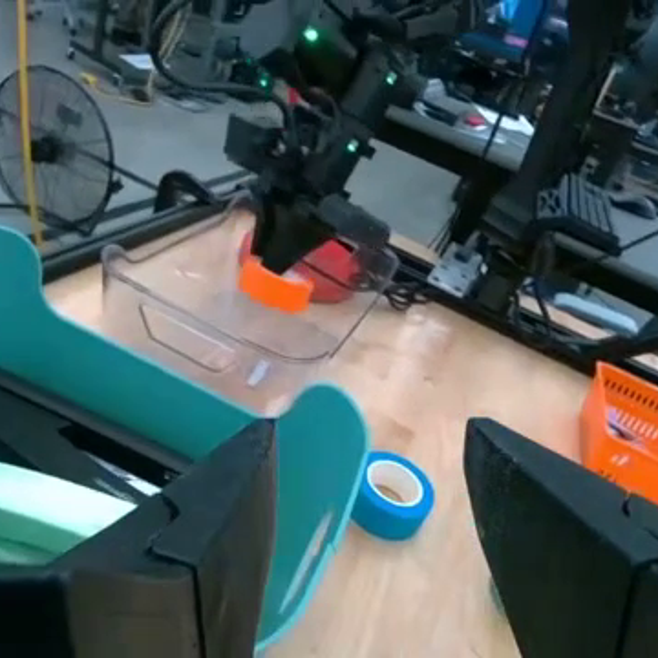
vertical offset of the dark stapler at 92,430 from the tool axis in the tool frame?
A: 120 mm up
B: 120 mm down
B
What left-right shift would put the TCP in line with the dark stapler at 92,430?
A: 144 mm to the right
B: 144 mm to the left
B
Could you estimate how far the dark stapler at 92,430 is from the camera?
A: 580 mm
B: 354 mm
B
